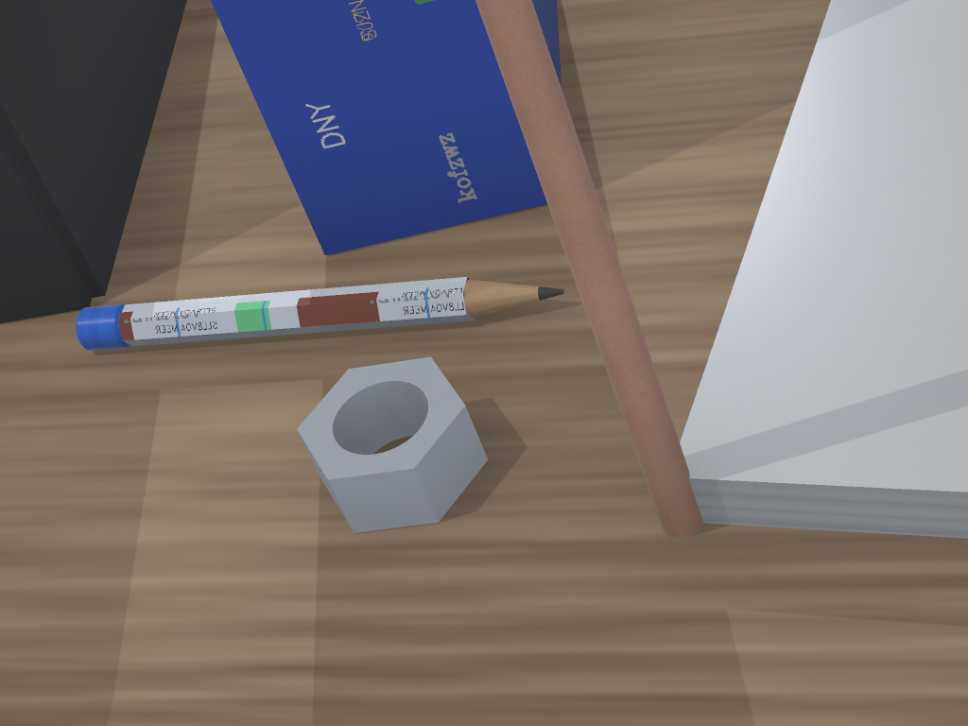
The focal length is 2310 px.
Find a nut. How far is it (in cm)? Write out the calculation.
Location: (384, 419)
Edges: (322, 480), (466, 409)
Apparent size = √((466 − 322)² + (480 − 409)²) = 161 px
Physical size ≈ 3.3 cm
Distance = focal length × physical size ÷ apparent size = 2310 × 3.3 ÷ 161 = 47.3 cm
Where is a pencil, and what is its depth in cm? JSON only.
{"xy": [301, 312], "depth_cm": 52.6}
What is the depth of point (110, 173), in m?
0.579
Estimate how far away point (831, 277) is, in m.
0.476
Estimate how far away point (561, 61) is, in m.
0.580
